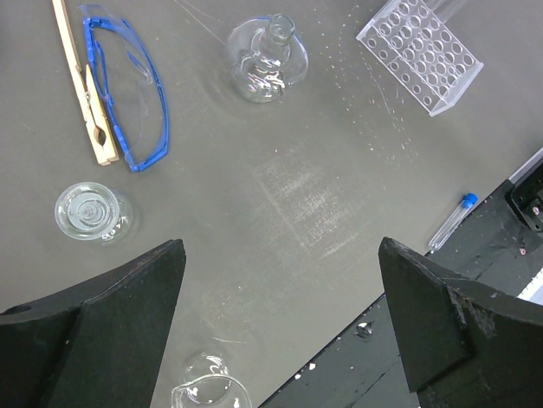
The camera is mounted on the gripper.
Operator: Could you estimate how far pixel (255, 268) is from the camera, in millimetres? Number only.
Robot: 334
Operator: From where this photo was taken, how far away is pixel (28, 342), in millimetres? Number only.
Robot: 60
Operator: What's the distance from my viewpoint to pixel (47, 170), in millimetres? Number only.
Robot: 299
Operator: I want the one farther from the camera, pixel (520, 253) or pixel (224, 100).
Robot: pixel (520, 253)
